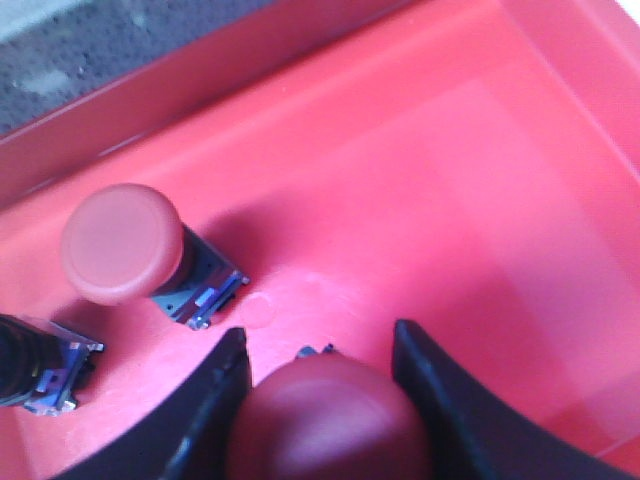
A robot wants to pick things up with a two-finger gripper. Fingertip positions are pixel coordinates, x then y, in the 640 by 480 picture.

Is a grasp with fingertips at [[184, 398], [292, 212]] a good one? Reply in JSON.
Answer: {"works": false, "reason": "misses"}

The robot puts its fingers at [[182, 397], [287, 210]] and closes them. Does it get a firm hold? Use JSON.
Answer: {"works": false, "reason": "slips"}

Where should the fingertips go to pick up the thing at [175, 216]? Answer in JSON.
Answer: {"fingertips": [[111, 340], [201, 188]]}

